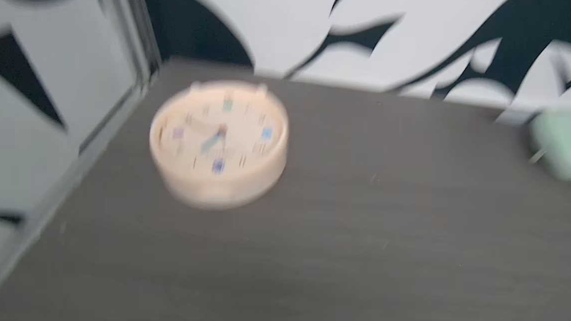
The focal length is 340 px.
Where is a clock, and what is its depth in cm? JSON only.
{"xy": [220, 125], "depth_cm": 32.9}
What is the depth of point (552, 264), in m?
0.29
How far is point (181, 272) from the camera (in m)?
0.26
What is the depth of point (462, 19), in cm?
42.8
